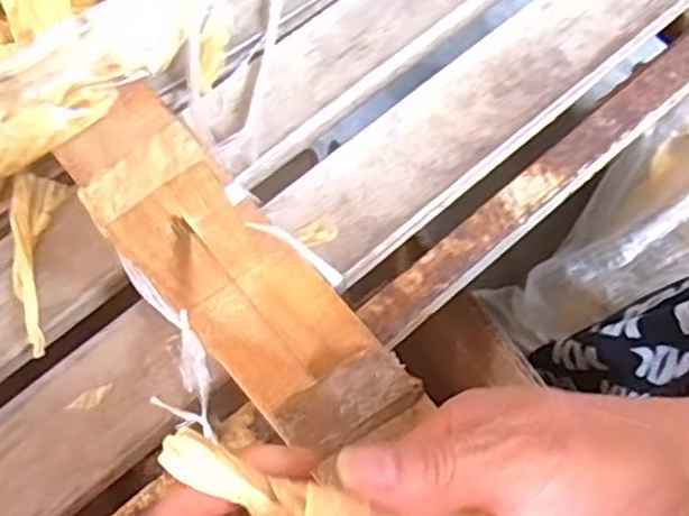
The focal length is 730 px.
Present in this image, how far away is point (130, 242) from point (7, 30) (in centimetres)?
16.5

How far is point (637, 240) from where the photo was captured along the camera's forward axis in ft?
1.988

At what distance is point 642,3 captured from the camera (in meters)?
0.417

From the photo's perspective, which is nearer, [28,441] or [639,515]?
[639,515]

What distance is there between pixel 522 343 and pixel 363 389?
40.4 cm

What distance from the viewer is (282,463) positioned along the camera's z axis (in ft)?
0.761

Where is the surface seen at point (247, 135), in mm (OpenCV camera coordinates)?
(-51, -65, 384)

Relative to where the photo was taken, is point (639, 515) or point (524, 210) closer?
point (639, 515)

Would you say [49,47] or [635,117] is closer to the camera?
[49,47]

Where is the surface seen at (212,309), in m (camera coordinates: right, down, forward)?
(-0.059, 0.023, 0.329)

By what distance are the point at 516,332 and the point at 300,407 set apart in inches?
16.46

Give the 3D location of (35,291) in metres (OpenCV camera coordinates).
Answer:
(-0.150, 0.016, 0.355)

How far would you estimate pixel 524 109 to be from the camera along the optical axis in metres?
0.388

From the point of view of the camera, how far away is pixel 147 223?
0.252 meters

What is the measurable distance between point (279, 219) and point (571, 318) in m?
0.350

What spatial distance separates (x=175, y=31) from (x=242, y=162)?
0.243 ft

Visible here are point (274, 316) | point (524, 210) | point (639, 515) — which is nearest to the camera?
point (639, 515)

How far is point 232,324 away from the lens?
0.326m

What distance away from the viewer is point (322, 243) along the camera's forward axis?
1.197ft

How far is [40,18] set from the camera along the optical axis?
0.345 metres

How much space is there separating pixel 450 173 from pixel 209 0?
0.568ft

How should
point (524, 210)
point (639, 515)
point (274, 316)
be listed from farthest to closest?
point (524, 210) > point (274, 316) > point (639, 515)

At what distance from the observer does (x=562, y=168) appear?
1.248 feet
